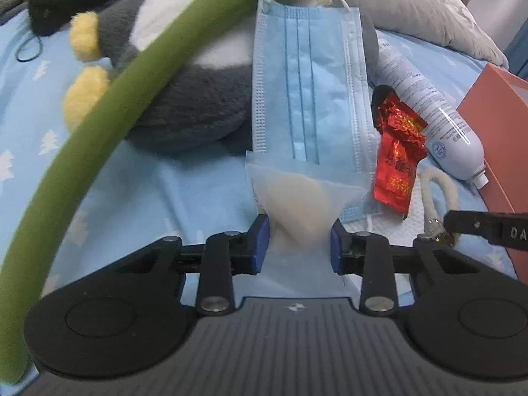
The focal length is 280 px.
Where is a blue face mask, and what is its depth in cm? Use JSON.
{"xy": [312, 107], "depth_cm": 21.5}
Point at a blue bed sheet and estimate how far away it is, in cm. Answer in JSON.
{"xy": [144, 197], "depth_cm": 18.2}
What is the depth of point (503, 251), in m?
0.244
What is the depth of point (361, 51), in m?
0.217
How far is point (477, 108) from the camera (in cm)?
30.6
